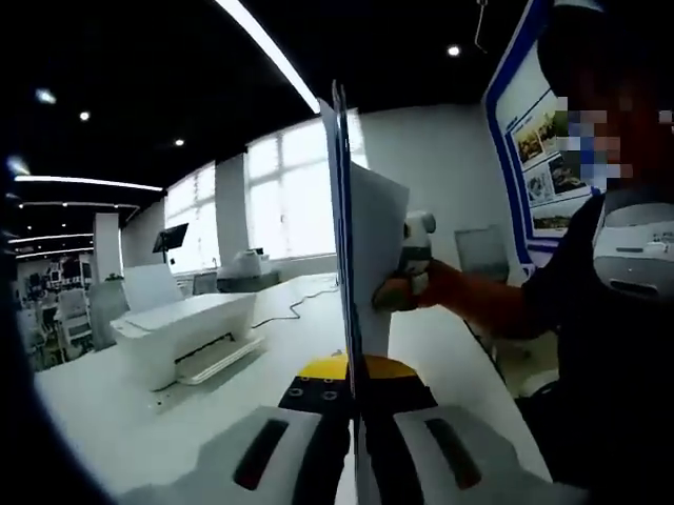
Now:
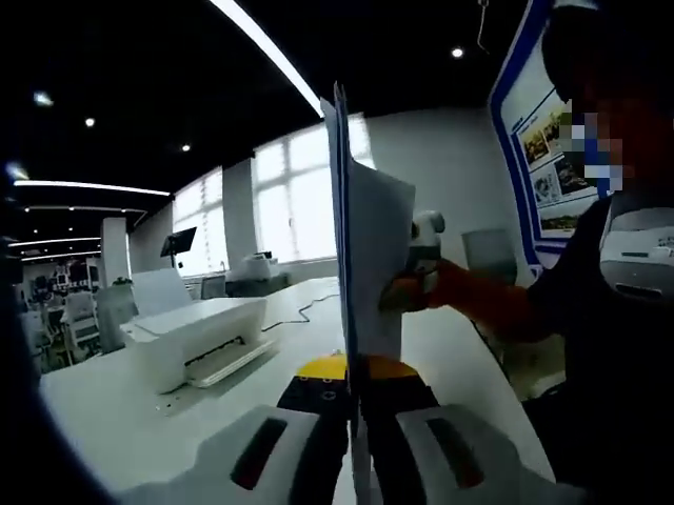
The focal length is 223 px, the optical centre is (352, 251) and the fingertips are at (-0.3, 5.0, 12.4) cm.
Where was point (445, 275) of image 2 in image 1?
[435, 276]
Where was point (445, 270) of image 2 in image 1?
[436, 272]
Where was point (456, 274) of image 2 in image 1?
[447, 274]
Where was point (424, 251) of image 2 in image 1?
[416, 252]
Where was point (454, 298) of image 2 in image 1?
[445, 298]
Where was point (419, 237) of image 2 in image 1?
[411, 237]
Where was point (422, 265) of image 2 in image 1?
[412, 266]
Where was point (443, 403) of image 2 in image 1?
[441, 403]
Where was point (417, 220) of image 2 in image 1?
[409, 221]
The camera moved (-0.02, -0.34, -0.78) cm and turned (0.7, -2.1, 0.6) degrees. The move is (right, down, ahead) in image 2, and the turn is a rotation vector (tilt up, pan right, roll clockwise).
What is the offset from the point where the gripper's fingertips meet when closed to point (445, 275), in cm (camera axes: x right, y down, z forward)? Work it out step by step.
In image 1: (435, 276)
Lens distortion: small
Without the rotation = (435, 276) rotated by (-0.7, 2.1, -0.6) degrees = (445, 278)
Parallax in y = 278 - 275 = 3 px, too small to triangulate
Estimated depth ≈ 31.8 cm
Right of the camera ≈ 14.3 cm
Down from the camera ≈ 3.6 cm
From the fingertips = (right, down, depth) - fingertips = (14.3, 3.6, 31.8) - (-0.3, 5.0, 12.4) = (14.6, -1.4, 19.4) cm
Between the fingers? no
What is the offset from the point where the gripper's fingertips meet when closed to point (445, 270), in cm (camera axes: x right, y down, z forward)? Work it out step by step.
In image 1: (436, 272)
Lens distortion: small
Without the rotation = (436, 272) rotated by (-0.7, 2.1, -0.6) degrees = (446, 274)
Parallax in y = 274 - 270 = 4 px, too small to triangulate
Estimated depth ≈ 32.0 cm
Right of the camera ≈ 14.4 cm
Down from the camera ≈ 3.0 cm
From the fingertips = (right, down, depth) - fingertips = (14.4, 3.0, 32.0) - (-0.3, 5.0, 12.4) = (14.7, -2.0, 19.6) cm
Between the fingers? no
